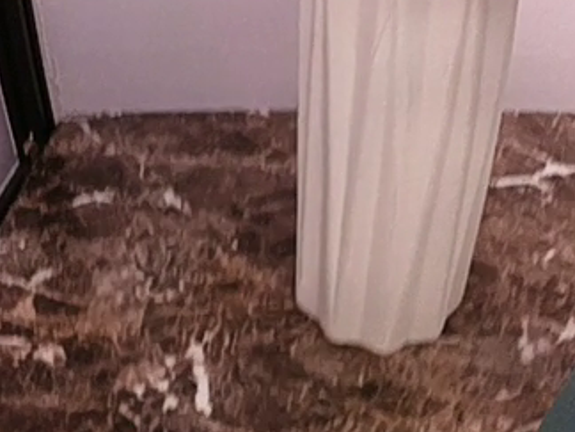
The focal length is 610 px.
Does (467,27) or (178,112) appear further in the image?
(178,112)

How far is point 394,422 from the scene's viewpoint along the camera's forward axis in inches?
9.27

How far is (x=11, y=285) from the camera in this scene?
0.963ft

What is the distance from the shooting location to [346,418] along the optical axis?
237 mm

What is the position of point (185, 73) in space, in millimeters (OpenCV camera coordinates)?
(-79, -111, 462)

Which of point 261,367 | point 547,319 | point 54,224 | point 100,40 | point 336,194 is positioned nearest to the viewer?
point 336,194

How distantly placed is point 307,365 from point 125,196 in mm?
166

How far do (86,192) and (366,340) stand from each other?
0.655 ft

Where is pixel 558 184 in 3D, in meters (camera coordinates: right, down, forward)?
(0.179, -0.019, 0.375)

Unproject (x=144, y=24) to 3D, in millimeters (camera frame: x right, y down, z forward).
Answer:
(-107, -145, 437)

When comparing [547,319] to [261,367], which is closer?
[261,367]

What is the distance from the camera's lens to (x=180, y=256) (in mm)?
317

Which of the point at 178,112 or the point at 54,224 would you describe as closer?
the point at 54,224

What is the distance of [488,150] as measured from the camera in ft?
0.711

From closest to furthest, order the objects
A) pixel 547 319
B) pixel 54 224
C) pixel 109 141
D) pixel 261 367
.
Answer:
1. pixel 261 367
2. pixel 547 319
3. pixel 54 224
4. pixel 109 141

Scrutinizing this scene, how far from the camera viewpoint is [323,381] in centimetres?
25.3

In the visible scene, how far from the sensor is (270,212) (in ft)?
1.146

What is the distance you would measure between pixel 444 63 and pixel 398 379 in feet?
0.449

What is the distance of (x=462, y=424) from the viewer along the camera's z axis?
0.233m

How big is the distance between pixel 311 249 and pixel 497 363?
0.100m

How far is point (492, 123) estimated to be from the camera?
0.685ft

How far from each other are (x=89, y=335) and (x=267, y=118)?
0.227 meters

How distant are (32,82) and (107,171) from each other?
12.3 cm
